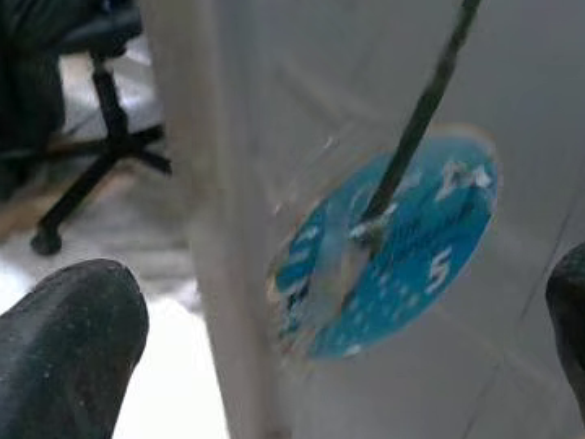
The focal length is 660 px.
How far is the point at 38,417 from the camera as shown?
0.07 metres

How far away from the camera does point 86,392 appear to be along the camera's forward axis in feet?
0.25

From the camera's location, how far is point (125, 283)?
0.315 feet

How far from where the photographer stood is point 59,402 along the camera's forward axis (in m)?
0.07

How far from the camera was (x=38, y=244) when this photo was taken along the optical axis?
1.24 metres

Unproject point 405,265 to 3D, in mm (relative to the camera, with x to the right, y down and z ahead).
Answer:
(24, 10, 143)

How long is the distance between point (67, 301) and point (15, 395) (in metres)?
0.02

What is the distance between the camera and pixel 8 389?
0.210ft

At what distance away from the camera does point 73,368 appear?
0.07 metres

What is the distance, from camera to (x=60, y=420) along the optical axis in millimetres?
69

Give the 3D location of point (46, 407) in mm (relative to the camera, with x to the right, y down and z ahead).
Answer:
(-25, 19, 66)

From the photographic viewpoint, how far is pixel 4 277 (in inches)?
48.17

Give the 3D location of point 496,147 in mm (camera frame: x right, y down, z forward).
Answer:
(43, -15, 139)
